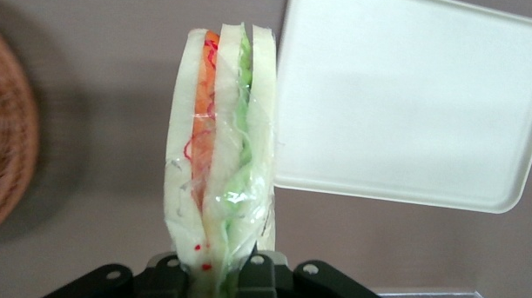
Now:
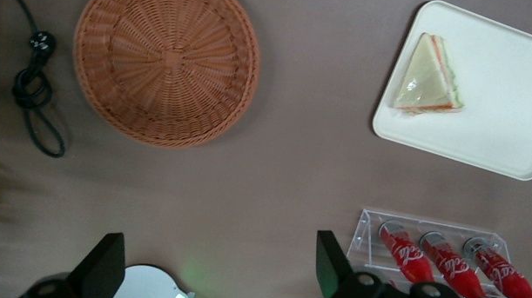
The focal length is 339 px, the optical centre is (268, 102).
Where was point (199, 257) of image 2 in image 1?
out of view
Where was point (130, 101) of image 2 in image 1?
out of view
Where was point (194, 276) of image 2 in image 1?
out of view
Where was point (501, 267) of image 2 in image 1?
out of view
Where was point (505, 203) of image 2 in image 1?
[481, 248]
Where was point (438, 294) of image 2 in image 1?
on the gripper
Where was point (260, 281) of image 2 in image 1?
out of view
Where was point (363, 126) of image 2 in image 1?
hidden
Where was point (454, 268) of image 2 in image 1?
out of view
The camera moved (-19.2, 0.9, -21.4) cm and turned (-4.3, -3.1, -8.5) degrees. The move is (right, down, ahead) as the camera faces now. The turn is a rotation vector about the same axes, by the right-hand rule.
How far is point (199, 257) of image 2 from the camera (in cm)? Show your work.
In image 1: out of view, so can't triangulate
Depth by eye ≈ 70.1 cm
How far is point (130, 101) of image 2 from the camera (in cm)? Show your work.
In image 1: out of view, so can't triangulate
Depth by eye ≈ 59.0 cm
